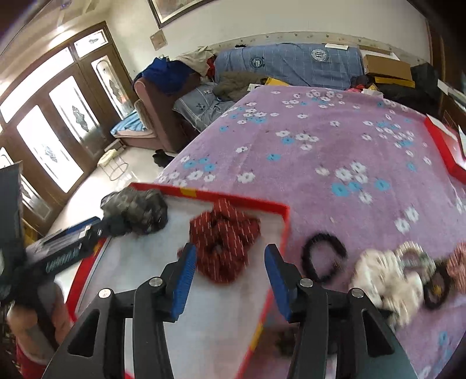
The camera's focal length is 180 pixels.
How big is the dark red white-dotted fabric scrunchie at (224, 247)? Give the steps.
Actual size ≈ 7.9 cm
Edges: (201, 274), (237, 209)
Size in the image = √((237 − 201)² + (274 − 209)²) = 74 px
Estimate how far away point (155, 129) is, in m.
1.650
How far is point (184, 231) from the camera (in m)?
0.225
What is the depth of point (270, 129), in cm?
34.2
